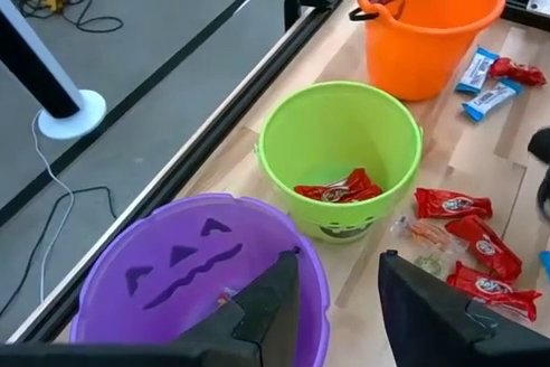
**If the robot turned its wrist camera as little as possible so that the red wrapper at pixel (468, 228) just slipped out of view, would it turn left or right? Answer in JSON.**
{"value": "left"}

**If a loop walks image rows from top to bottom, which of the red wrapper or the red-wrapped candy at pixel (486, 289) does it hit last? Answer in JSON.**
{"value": "the red-wrapped candy"}

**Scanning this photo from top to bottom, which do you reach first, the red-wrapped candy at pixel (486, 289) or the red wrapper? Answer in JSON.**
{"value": "the red wrapper"}

